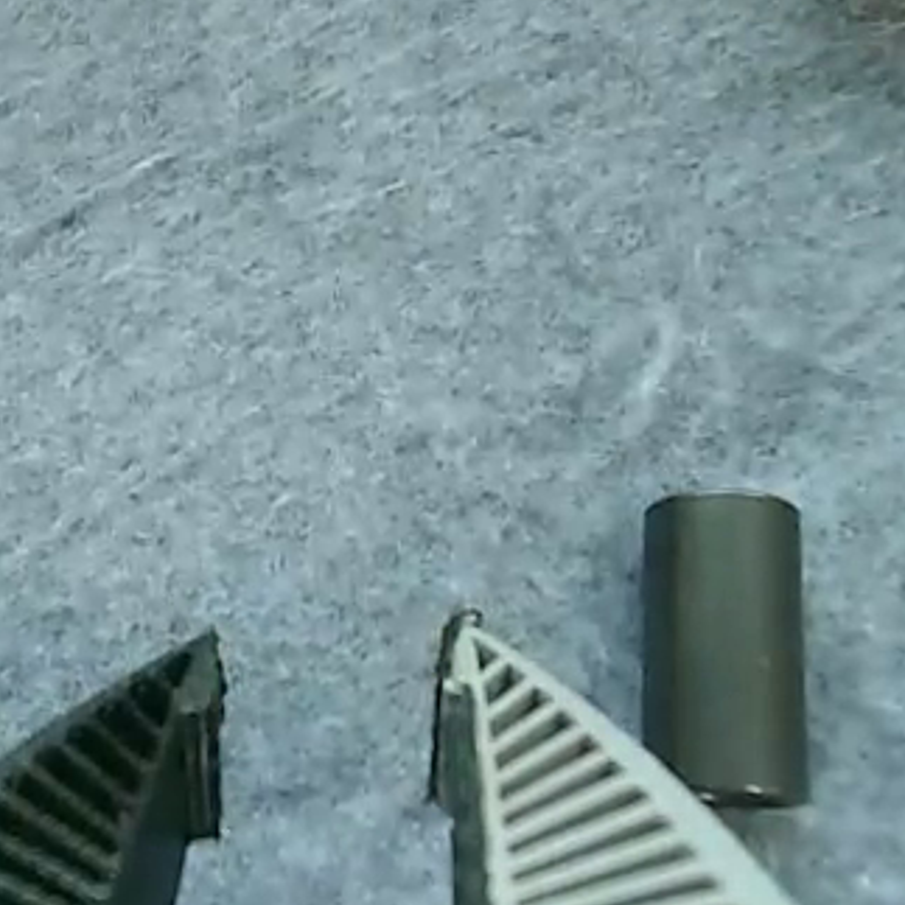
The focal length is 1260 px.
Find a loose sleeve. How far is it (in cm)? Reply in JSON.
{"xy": [724, 648], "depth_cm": 13.9}
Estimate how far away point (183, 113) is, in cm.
20.1
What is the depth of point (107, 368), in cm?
18.7
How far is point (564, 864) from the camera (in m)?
0.095
